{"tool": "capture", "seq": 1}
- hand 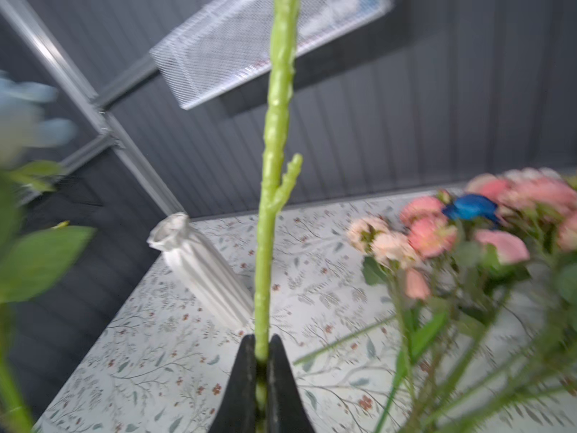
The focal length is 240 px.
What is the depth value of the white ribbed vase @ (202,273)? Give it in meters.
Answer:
0.40 meters
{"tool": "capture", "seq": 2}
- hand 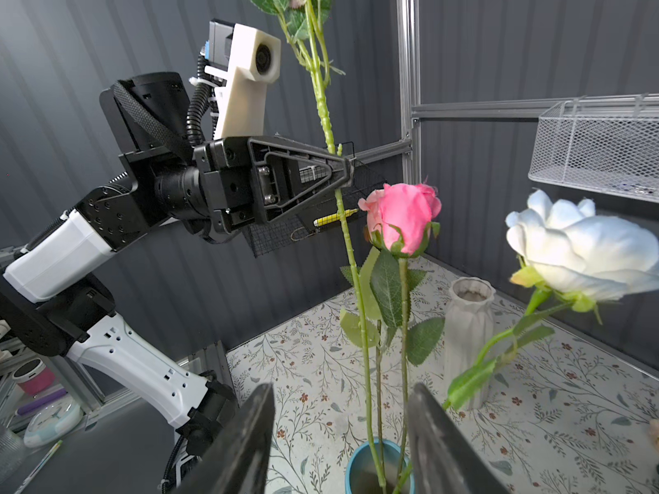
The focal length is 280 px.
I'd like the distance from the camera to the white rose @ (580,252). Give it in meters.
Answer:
0.14 meters
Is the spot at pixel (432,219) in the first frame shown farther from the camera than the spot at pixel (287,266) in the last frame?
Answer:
no
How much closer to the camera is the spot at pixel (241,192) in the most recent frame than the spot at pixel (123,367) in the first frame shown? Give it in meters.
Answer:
0.30 meters
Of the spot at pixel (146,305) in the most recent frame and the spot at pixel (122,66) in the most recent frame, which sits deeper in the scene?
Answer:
the spot at pixel (146,305) in the most recent frame
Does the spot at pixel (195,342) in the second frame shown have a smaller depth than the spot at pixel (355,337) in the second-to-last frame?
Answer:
no
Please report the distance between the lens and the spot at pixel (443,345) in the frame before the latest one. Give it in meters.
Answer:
0.35 meters
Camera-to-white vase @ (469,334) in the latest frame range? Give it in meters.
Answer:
0.45 meters
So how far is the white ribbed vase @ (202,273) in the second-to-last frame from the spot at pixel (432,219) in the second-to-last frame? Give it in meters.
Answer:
0.39 meters
